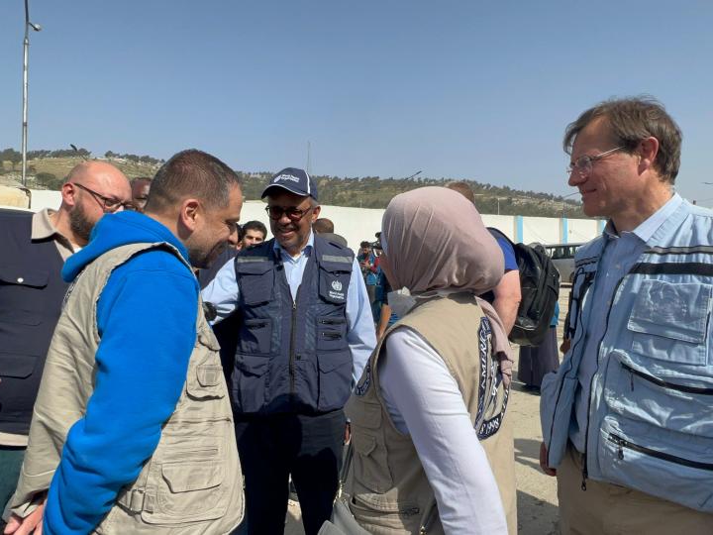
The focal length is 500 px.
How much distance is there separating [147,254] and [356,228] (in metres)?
22.5

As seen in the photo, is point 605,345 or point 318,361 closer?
point 605,345

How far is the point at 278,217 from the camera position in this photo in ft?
8.65

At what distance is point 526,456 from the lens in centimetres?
446

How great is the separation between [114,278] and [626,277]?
1.60 m

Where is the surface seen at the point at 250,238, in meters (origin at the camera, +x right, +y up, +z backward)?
(-1.06, 0.29, -4.90)

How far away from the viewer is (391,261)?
1.42 m

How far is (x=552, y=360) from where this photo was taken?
6032 mm

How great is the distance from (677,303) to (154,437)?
155cm

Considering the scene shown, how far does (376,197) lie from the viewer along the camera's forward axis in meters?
50.7

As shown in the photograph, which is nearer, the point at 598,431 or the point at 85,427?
the point at 85,427

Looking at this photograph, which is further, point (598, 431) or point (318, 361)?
point (318, 361)

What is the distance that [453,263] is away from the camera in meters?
1.32

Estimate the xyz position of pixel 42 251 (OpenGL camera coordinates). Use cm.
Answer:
(-140, 7, -218)

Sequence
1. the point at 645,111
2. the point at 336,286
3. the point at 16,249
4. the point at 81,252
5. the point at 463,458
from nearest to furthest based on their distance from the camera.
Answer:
1. the point at 463,458
2. the point at 81,252
3. the point at 645,111
4. the point at 16,249
5. the point at 336,286

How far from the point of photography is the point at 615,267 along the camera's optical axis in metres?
1.79

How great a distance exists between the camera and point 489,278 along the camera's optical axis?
136 centimetres

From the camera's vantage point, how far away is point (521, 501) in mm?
3684

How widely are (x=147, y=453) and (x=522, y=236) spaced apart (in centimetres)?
3209

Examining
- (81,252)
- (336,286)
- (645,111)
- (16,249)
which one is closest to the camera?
(81,252)

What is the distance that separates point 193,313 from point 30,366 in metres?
1.14

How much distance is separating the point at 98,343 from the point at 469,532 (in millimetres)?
1048

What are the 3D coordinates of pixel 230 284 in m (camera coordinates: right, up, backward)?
(-0.66, -0.09, -2.57)
